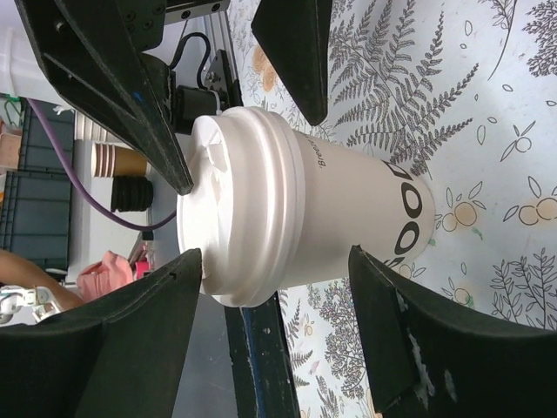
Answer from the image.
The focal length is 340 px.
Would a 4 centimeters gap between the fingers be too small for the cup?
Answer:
Yes
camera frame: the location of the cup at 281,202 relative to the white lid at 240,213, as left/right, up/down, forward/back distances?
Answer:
Right: 1.4 centimeters, up: 0.4 centimeters, forward: 0.2 centimeters
